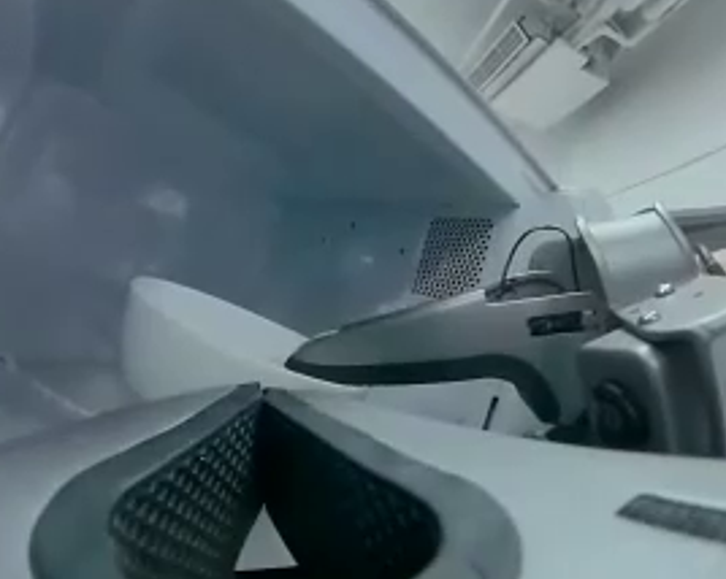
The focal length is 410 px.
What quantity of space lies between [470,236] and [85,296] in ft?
1.025

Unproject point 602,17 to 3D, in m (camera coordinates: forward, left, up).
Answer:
(1.955, -1.479, 1.447)

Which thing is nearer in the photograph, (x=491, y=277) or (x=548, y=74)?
(x=491, y=277)

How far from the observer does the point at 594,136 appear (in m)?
2.809

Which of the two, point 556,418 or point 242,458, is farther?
point 556,418

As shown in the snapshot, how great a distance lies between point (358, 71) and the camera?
150 mm

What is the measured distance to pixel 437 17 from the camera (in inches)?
113.82

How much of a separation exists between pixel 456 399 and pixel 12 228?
0.352 meters

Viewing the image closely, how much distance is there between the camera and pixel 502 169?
0.224m

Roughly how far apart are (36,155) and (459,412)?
36.6 centimetres

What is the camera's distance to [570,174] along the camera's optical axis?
3040mm

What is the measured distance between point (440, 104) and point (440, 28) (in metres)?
3.552

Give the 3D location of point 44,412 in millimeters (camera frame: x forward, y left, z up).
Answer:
(128, 115, -54)

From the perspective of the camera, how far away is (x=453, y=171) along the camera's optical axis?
0.218 meters

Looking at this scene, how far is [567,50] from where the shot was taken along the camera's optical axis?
229.4 cm

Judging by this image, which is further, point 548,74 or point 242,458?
point 548,74

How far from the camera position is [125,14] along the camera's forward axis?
0.468 feet

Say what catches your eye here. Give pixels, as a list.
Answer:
- bowl (199, 334)
